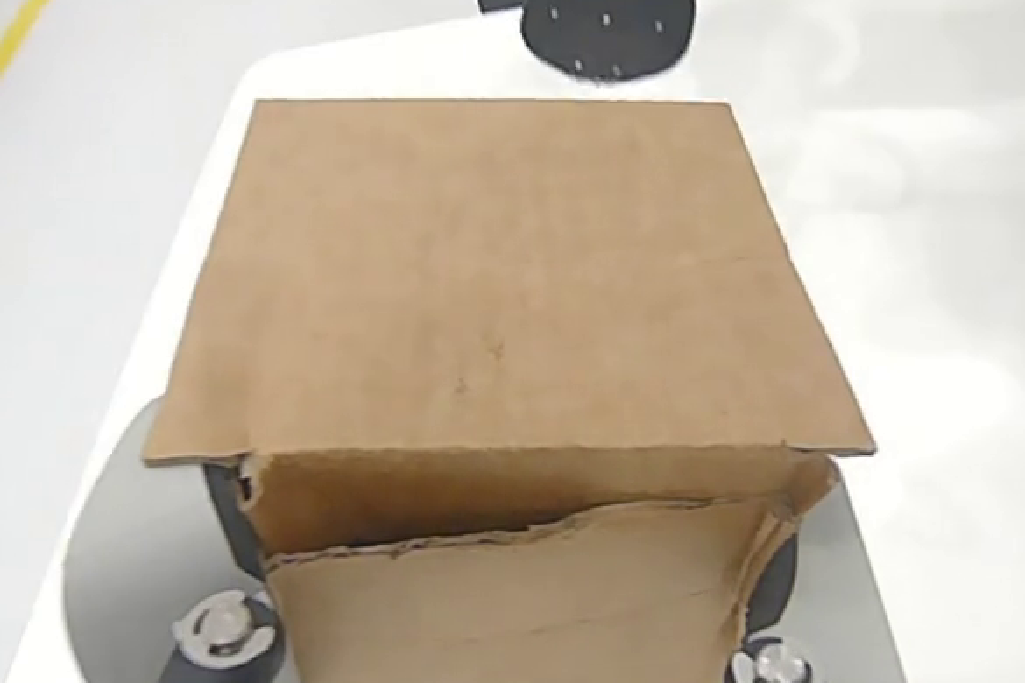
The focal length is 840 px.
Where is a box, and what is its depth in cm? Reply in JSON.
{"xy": [521, 386], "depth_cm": 9.8}
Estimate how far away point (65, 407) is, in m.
1.47
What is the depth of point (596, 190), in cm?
12.1
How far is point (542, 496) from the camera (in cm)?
10.0
